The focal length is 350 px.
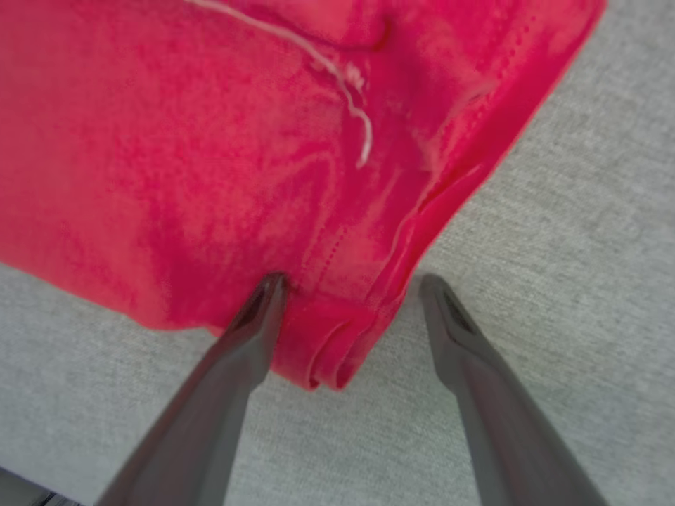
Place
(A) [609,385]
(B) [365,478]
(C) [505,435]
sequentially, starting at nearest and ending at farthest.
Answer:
(C) [505,435] → (A) [609,385] → (B) [365,478]

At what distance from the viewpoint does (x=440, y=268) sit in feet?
0.281

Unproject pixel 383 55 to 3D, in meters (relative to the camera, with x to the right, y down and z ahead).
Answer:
(0.010, -0.042, 0.073)

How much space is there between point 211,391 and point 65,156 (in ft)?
0.240

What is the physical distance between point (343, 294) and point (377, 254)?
0.048 ft

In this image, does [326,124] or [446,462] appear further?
[446,462]

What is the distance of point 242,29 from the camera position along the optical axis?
2.92 inches

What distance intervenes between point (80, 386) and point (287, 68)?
121 mm

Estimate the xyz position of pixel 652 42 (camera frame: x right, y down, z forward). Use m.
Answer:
(0.065, -0.043, 0.067)

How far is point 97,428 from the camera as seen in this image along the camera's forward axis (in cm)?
12.1

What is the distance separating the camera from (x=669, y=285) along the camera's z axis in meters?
0.082

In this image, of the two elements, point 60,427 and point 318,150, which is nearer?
point 318,150

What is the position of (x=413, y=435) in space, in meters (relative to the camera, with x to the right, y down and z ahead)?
(0.023, 0.056, 0.105)

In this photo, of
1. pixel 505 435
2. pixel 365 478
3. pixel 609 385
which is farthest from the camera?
pixel 365 478

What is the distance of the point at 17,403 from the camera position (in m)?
0.123

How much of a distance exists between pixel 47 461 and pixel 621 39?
228 millimetres

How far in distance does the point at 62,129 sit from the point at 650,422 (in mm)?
179

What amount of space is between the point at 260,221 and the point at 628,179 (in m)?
0.086

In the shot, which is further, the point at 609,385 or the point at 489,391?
the point at 609,385

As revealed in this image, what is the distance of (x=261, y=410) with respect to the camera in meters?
0.108

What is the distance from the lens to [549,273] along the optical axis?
0.273 feet

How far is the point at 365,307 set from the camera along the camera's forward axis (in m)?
0.090

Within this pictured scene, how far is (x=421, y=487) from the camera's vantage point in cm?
11.2
